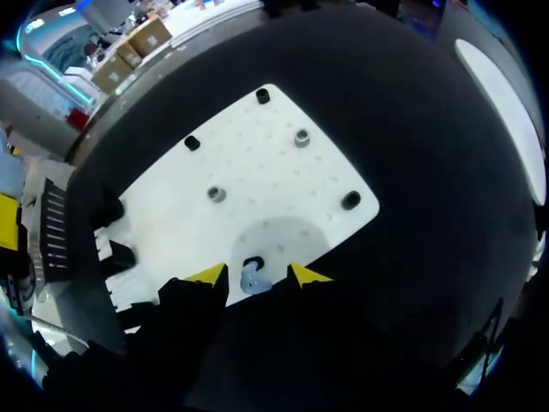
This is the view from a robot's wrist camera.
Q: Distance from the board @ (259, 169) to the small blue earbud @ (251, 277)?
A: It comes to 80 mm.
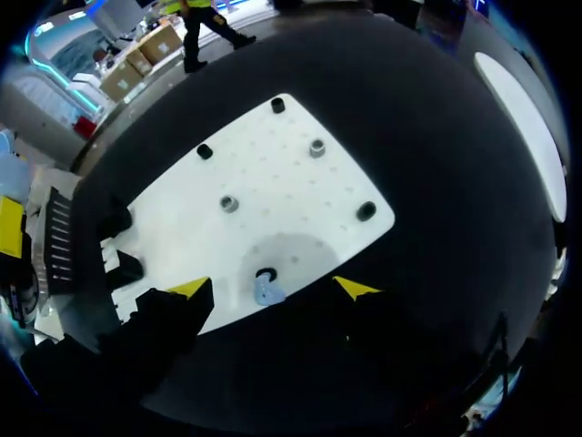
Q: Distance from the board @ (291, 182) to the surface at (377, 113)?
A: It comes to 113 mm.
